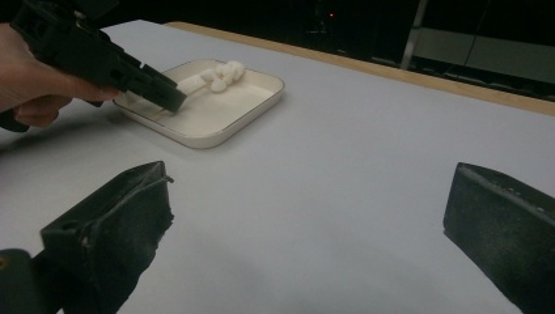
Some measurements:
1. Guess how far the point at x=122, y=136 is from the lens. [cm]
About 27.9 cm
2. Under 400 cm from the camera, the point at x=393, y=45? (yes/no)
Yes
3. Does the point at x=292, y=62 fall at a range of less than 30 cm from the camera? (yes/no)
No
